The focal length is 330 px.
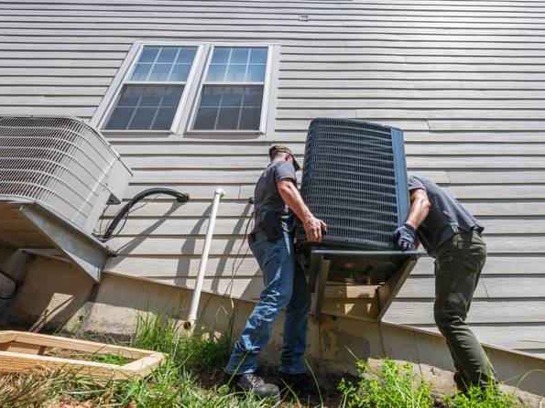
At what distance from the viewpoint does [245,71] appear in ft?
14.7

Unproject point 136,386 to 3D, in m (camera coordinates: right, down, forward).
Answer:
(-0.66, 0.89, 1.63)

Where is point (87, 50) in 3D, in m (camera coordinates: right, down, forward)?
(-2.62, -2.17, 4.73)

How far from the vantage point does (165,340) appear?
2.30 meters

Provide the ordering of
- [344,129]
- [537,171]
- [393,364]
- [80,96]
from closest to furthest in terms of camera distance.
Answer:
[393,364]
[344,129]
[537,171]
[80,96]

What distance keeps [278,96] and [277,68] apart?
0.59 m

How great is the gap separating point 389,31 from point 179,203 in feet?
13.3

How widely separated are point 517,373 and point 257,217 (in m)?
2.21

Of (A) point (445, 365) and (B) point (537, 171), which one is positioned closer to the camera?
(A) point (445, 365)

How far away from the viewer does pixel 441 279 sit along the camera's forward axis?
2.07 metres

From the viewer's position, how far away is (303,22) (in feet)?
16.9

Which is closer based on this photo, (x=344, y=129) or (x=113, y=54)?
(x=344, y=129)

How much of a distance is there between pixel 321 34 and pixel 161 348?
4650 millimetres

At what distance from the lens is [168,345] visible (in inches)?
89.3

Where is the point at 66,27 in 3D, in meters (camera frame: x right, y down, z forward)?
(-3.13, -2.67, 5.07)

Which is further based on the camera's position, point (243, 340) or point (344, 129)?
point (344, 129)

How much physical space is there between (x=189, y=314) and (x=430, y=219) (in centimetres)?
188

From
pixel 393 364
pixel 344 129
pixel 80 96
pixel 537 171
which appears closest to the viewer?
pixel 393 364

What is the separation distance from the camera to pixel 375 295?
8.72ft

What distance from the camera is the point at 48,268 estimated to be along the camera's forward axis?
9.48ft

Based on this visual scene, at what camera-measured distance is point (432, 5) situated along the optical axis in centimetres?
536

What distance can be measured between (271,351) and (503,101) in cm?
405

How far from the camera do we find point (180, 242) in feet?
9.78
